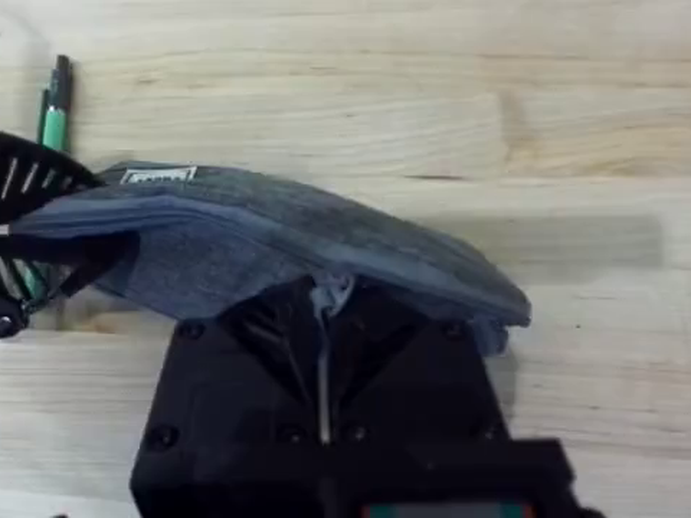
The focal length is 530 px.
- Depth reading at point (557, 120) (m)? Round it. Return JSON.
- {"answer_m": 0.28}
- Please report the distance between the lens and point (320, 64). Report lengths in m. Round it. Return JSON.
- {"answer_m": 0.29}
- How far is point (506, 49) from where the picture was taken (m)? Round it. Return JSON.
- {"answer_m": 0.28}
